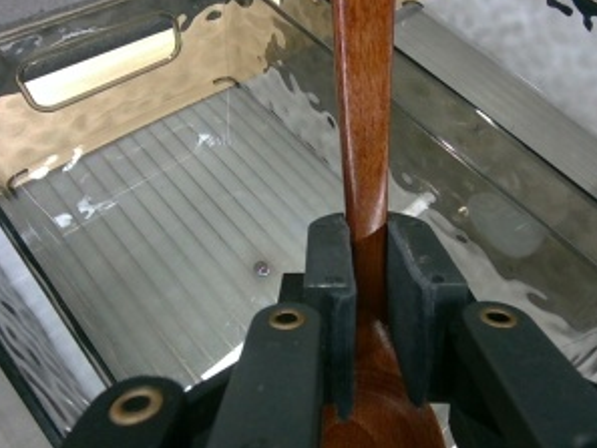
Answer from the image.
* **the surface at <71, 163> vs the surface at <81, 376> nearer:** The surface at <81, 376>
* **the surface at <302, 165> vs the reddish-brown wooden spoon at <364, 129> nearer:** The reddish-brown wooden spoon at <364, 129>
* **the surface at <463, 57> vs the surface at <75, 226> nearer:** The surface at <75, 226>
* **the surface at <262, 117> vs the surface at <123, 368> nearer:** The surface at <123, 368>
* **the surface at <75, 226> distance from the reddish-brown wooden spoon at <364, 129>:** 194 millimetres
* **Distance (the surface at <262, 117>, the surface at <302, 165>):** 45 millimetres
